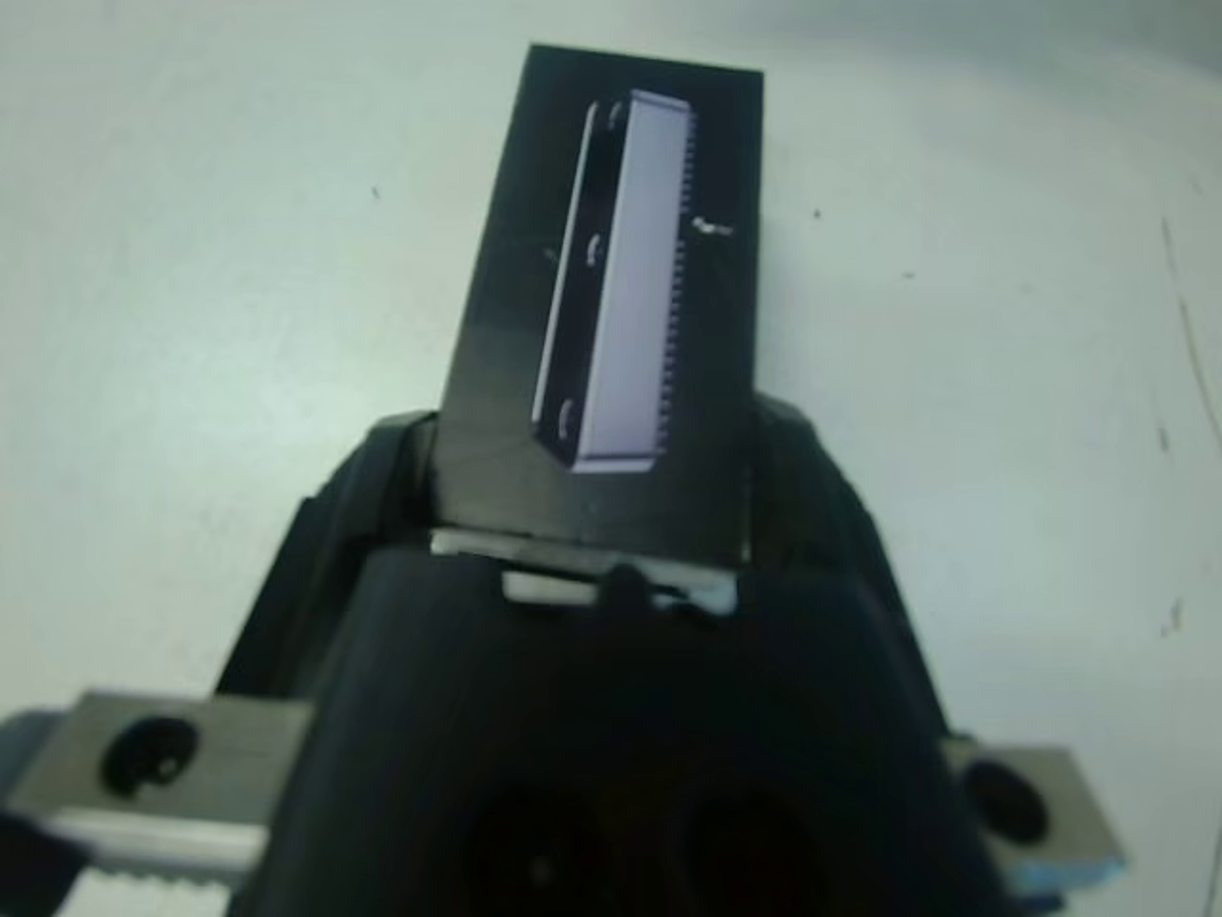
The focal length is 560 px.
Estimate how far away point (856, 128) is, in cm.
16.9
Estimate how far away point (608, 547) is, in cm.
8.9
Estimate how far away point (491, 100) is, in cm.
16.3
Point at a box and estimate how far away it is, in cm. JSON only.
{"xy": [596, 419], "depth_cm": 9.6}
